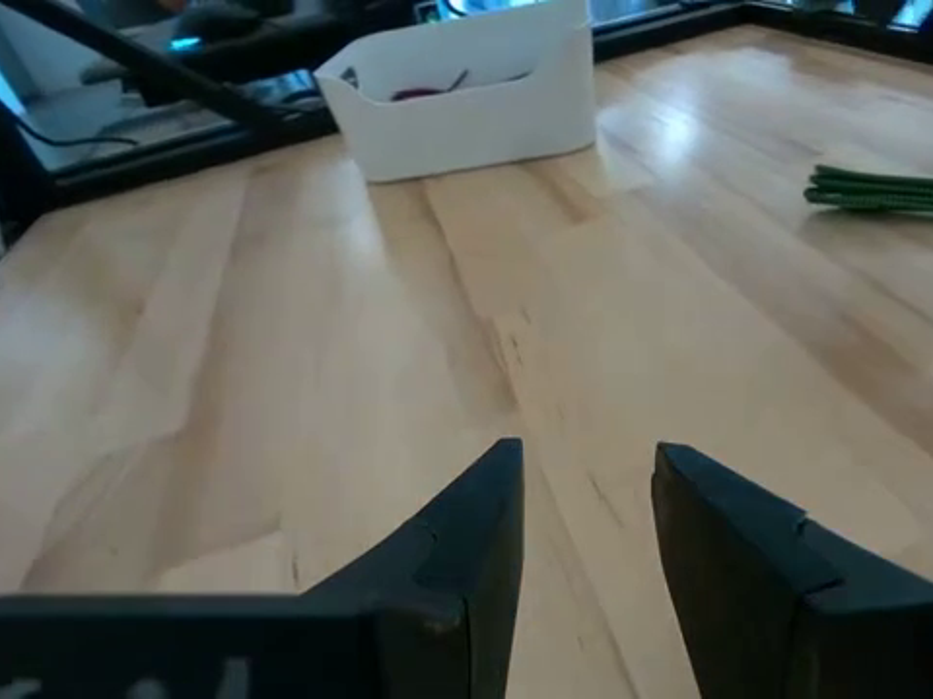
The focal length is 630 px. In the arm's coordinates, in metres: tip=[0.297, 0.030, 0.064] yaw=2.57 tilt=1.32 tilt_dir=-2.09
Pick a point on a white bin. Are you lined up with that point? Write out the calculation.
White bin: pixel (512, 117)
Spot straight below the gripper: (640, 690)
Gap right in the picture ≈ -0.035 m
Gap up in the picture ≈ 0.364 m
Picture right, in the arm's axes = (cos(yaw), sin(yaw)) = (cos(2.57), sin(2.57)) = (-0.841, 0.541)
Picture up, in the arm's axes = (-sin(yaw), cos(yaw)) = (-0.541, -0.841)
Move = gap right · picture right + gap up · picture up = -0.035 · (-0.841, 0.541) + 0.364 · (-0.541, -0.841) = (-0.167, -0.325) m
Goal = tip + move = (0.297, 0.030) + (-0.167, -0.325) = (0.130, -0.295) m
Length of the move = √((-0.167)² + (-0.325)²) = 0.365 m
Lined up (within 0.02 m)? 0.365 ≥ 0.02, so no
